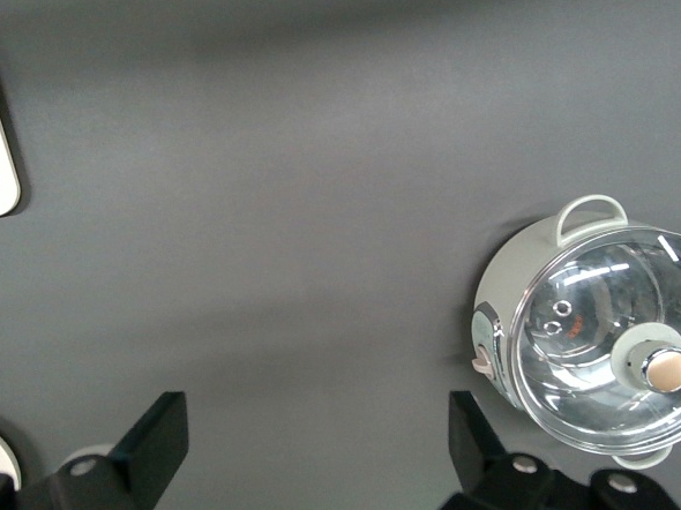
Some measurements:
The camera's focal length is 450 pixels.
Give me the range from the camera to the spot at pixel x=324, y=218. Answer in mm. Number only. 559
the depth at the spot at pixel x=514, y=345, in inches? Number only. 17.8
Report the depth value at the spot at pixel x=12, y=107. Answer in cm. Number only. 53.2
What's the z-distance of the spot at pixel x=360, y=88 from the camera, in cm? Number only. 52.8
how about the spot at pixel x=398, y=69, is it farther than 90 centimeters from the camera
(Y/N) N
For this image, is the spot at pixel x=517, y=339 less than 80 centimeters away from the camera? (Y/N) Y
